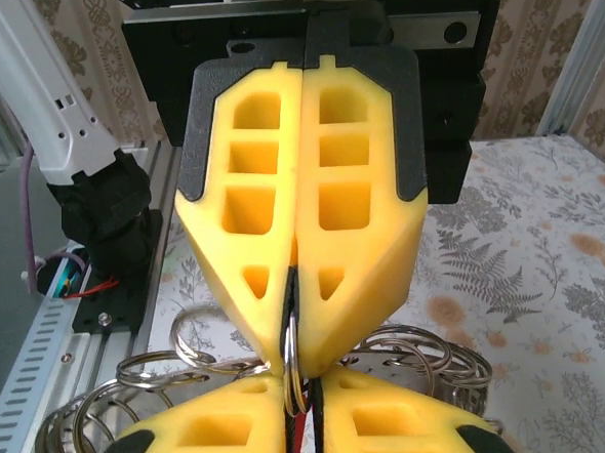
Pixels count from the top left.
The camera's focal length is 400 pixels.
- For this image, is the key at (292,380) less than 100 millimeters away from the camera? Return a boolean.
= true
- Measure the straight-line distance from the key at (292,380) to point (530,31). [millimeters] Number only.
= 823
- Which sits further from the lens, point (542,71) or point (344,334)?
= point (542,71)
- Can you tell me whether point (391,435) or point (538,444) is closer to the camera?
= point (391,435)
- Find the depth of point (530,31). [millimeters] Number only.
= 694
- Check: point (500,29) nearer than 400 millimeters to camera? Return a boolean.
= false
